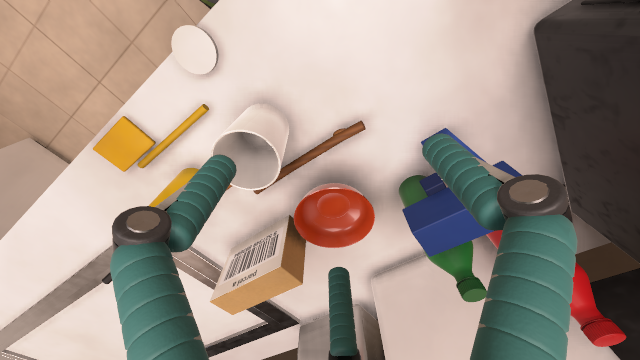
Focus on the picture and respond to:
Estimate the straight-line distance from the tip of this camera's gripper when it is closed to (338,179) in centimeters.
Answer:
32.8

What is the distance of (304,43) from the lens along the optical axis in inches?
13.12

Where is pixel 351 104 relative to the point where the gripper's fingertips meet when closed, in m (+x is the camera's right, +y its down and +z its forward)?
(0.043, -0.132, 0.249)

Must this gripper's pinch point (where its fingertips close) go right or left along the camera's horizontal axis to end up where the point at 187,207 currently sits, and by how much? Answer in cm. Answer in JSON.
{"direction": "left", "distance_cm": 5.1}

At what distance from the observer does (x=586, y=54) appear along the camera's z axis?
0.265 m

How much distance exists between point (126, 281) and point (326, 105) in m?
0.356

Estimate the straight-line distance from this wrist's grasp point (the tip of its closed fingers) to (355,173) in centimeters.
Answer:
32.6

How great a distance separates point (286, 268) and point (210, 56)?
34.3 centimetres

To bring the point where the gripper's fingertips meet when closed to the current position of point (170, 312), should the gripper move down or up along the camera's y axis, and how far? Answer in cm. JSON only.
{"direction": "down", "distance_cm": 1.8}

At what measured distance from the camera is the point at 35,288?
65.9cm

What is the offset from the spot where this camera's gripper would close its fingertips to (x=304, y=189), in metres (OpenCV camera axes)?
(-0.036, 0.006, 0.340)

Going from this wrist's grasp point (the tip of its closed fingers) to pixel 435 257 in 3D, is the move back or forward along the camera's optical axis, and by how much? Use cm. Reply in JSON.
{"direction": "forward", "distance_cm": 19.8}

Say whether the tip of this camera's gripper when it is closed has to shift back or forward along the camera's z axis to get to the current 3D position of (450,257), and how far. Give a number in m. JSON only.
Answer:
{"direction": "forward", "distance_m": 0.182}

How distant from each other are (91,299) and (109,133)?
1.935ft

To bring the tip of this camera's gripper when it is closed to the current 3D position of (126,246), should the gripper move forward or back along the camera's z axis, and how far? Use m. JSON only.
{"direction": "back", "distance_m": 0.065}

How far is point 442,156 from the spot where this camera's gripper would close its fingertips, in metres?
0.059

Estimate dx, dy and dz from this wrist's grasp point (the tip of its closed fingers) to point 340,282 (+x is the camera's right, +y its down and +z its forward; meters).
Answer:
(0.006, 0.050, 0.018)

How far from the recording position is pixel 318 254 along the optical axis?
1.881 ft

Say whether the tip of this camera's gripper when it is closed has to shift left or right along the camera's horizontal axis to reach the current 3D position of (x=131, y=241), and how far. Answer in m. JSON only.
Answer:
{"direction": "left", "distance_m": 0.056}

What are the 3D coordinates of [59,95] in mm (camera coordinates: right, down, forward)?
(-1361, -442, 1257)
